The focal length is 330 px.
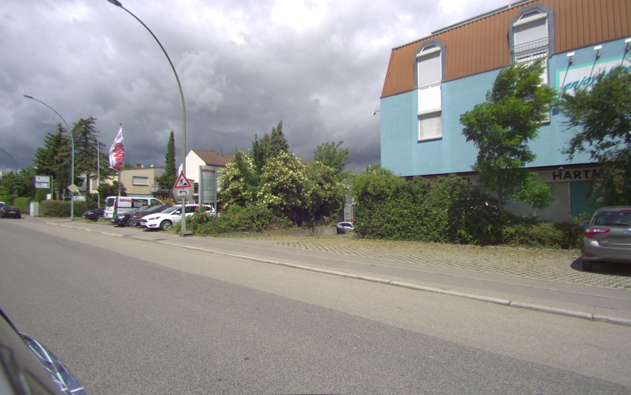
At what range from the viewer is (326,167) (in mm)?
21699

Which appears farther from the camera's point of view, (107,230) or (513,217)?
(107,230)

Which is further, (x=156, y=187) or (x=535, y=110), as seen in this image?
(x=156, y=187)

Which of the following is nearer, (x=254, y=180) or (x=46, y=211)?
(x=254, y=180)

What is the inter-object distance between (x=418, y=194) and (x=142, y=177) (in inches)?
1791

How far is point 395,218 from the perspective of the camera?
15.7 meters

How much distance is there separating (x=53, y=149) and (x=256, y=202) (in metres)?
39.7

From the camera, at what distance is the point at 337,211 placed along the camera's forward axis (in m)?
22.6

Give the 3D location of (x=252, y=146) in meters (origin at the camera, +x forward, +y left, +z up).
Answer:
(19.50, 3.47, 2.90)

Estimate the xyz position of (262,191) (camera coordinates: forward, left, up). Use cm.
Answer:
(1901, 282, 29)

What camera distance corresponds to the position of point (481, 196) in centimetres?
1361

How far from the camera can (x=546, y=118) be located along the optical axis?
12690mm

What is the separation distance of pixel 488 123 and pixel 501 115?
1.71 ft

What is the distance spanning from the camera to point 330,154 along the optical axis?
54329mm

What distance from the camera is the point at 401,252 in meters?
10.0

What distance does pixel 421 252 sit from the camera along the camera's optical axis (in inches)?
401

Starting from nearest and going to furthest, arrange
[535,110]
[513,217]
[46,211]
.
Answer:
[535,110] → [513,217] → [46,211]

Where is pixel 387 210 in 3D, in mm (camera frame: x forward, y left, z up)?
(16046, -3770, -661)

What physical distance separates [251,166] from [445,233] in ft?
44.1

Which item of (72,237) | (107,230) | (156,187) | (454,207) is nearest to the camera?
(454,207)

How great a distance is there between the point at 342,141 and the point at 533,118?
4486cm

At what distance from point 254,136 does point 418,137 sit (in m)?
9.43

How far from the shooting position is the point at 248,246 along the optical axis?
11494mm
